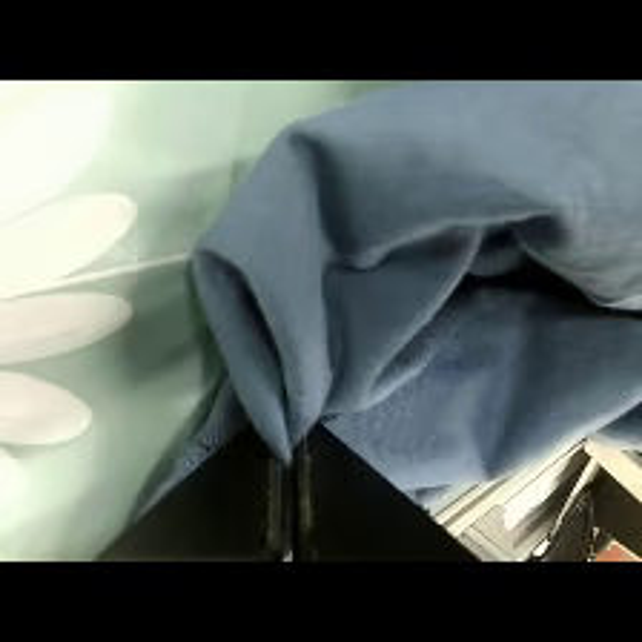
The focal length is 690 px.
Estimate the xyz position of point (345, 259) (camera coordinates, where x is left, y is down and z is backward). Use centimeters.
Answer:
(-1.1, -1.7, -16.3)

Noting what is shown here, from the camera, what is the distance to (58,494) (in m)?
0.155

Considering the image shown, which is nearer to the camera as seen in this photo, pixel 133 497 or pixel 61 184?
pixel 61 184

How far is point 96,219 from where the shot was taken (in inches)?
4.99

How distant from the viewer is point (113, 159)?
123 mm

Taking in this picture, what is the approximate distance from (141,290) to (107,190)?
25 millimetres

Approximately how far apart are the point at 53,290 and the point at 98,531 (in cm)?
7.2

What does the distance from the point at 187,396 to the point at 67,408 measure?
3.2 cm

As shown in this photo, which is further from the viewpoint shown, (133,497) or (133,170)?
(133,497)

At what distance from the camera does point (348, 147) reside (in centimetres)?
14.7

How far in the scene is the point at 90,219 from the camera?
12.6 centimetres

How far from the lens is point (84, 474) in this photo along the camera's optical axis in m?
0.157

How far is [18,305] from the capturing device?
0.124 metres

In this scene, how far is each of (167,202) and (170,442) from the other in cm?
6.6

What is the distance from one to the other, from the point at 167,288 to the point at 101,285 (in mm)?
16

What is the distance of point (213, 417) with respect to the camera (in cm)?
17.7

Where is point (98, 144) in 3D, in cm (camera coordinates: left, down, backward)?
(3.5, -3.3, -11.9)

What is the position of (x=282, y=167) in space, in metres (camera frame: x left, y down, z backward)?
(0.004, -0.035, -0.145)

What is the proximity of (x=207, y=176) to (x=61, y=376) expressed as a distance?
0.050 m

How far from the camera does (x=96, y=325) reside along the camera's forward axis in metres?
0.139

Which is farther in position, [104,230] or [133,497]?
[133,497]
